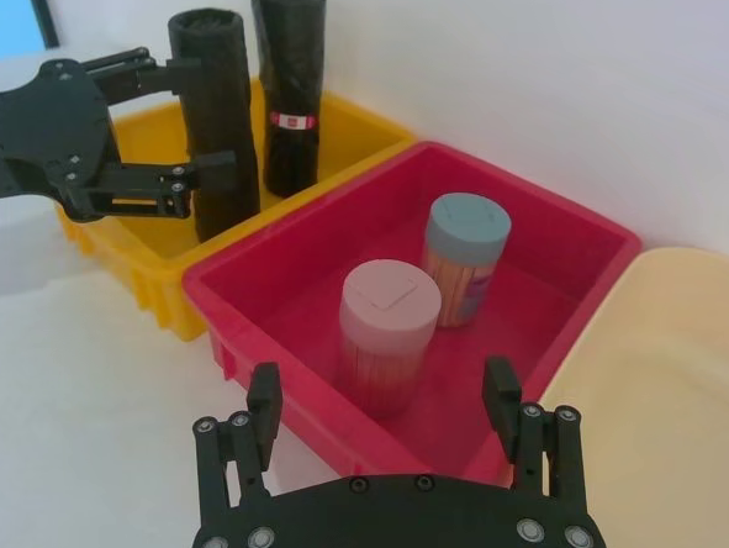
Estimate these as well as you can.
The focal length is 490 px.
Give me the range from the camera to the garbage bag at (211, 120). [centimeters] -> 29
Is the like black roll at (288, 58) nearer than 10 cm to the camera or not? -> no
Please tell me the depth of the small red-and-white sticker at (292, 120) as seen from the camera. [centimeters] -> 37
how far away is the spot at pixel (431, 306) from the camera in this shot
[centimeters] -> 23
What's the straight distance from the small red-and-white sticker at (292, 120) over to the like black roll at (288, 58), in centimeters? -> 5
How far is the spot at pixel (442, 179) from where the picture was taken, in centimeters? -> 38
